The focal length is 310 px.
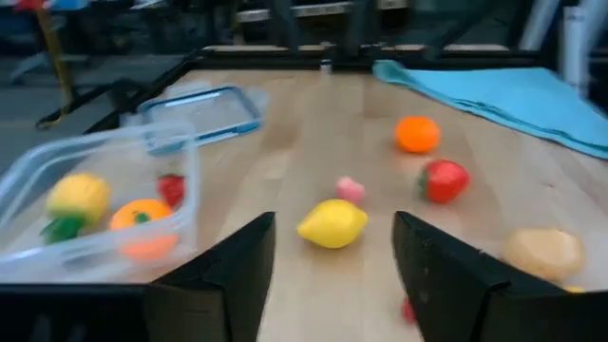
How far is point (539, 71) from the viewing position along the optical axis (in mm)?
559

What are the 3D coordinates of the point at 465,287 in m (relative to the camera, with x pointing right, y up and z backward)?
(0.033, -0.023, -0.063)

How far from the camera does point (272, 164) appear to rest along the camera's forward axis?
39.2 centimetres

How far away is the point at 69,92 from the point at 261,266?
308.8 centimetres

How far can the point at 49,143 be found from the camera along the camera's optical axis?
326 millimetres

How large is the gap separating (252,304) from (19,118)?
330.0cm

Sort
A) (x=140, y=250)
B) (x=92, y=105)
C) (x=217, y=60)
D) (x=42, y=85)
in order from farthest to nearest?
(x=42, y=85), (x=92, y=105), (x=217, y=60), (x=140, y=250)

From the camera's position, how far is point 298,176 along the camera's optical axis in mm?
372

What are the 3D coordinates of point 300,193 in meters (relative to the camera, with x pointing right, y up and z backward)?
(-0.007, -0.021, -0.347)

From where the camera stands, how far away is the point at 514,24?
274.2 cm

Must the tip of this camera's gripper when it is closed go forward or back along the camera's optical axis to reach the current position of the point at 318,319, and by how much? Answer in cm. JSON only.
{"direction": "forward", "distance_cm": 12.4}

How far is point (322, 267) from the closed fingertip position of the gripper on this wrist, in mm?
172

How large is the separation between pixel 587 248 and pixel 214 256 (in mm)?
344

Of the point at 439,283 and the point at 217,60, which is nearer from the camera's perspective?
the point at 439,283

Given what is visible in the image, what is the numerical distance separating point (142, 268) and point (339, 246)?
17.6 cm

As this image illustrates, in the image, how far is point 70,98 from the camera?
8.162ft

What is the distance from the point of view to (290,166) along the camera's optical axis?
38.7cm

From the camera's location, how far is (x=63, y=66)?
2194mm

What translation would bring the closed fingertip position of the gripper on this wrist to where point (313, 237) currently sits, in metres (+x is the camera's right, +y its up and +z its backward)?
(-0.004, -0.037, -0.161)

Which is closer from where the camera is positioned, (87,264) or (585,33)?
(87,264)

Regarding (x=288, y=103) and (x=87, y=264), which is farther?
(x=288, y=103)

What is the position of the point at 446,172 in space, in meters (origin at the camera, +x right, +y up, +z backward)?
(0.138, 0.002, -0.304)

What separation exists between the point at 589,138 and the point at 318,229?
390 mm

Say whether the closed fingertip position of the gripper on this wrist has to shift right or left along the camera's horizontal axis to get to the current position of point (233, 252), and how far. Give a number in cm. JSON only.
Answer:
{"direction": "left", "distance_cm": 2.8}

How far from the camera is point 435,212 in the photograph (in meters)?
0.32

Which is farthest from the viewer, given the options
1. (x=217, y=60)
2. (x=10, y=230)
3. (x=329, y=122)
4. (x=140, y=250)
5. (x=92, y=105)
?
(x=92, y=105)

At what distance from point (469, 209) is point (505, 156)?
12.4 centimetres
